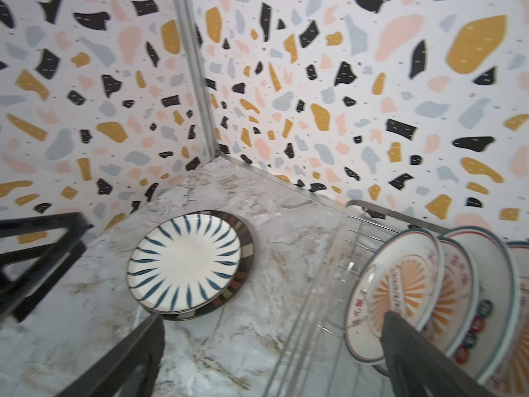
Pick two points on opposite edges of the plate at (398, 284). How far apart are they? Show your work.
Real span ≈ 17.1 cm
Edges: (360, 361), (429, 232)
Span in the image = √((429 − 360)² + (361 − 232)²) = 146 px
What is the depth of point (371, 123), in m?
0.437
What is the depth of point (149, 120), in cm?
57.0
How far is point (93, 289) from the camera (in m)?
0.409
